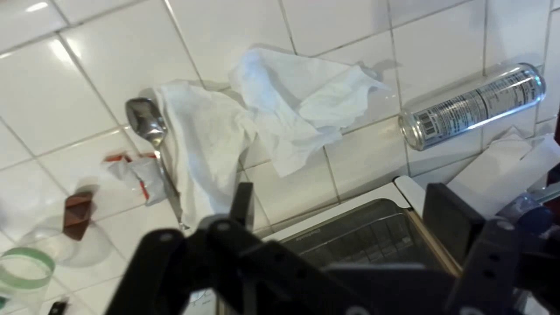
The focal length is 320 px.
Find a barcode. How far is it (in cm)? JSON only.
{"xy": [426, 123], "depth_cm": 37.8}
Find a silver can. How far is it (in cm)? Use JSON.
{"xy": [496, 95], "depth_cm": 37.6}
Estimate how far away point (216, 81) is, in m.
0.37
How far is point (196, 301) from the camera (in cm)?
43.3
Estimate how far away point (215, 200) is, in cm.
42.9
